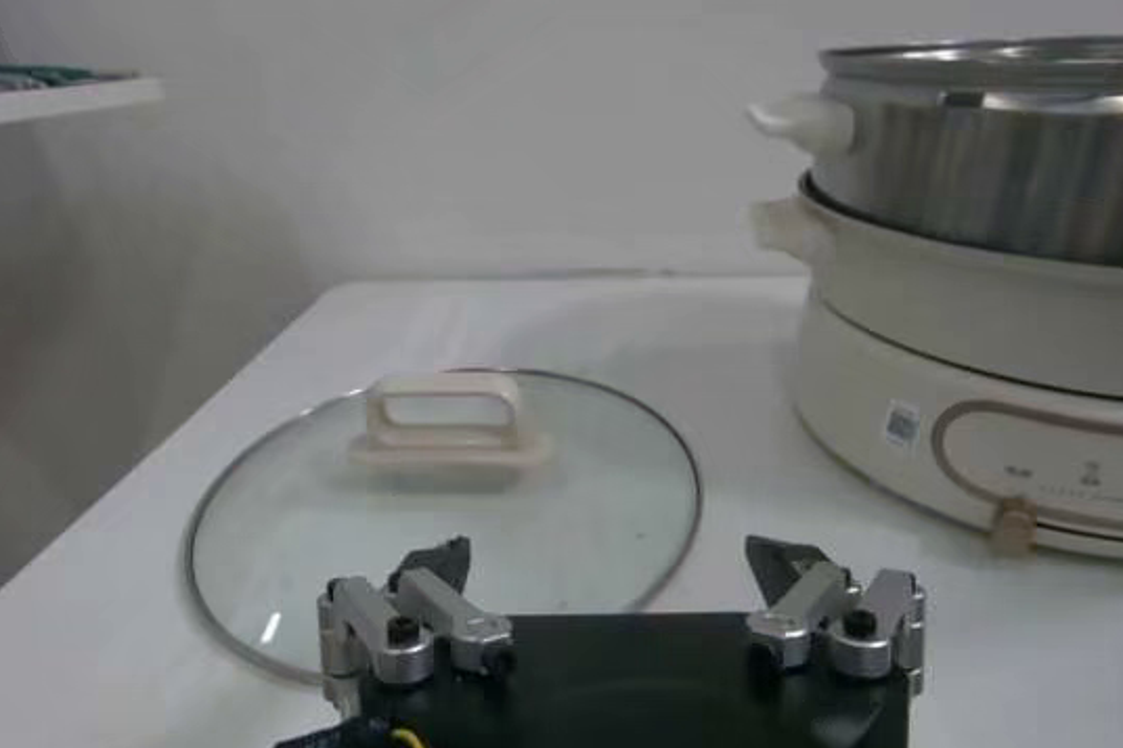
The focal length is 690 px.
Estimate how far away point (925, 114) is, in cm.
29.1
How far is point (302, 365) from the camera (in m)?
0.561
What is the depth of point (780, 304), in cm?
64.3
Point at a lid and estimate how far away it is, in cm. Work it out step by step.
Pixel: (392, 474)
Endpoints: (187, 565), (691, 454)
Size in pixels = √((691 − 187)² + (565 − 454)²) = 516 px
Real size ≈ 28.2 cm
Depth = focal length × real size / size in pixels = 690 × 28.2 / 516 = 37.7 cm
